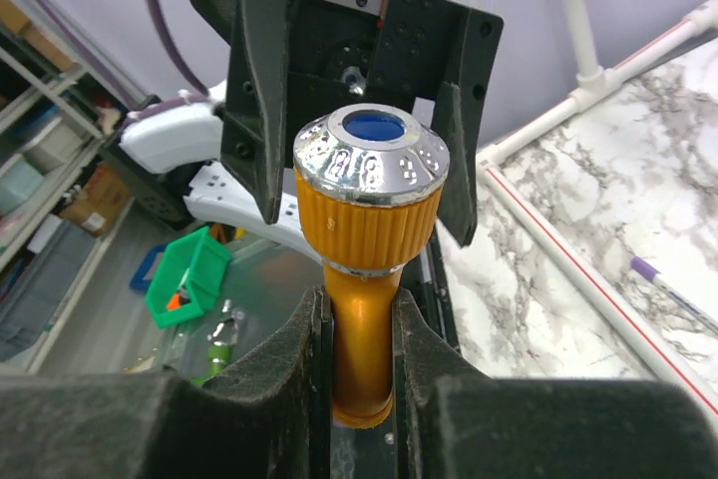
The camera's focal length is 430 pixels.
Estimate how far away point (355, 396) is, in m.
0.123
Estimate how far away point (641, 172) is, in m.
0.520
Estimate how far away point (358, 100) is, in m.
0.232
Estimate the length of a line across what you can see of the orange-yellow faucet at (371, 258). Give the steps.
Real size ≈ 9.1 cm
Opposite edges: (371, 104), (371, 426)
Apparent size = 426 - 104 = 322 px
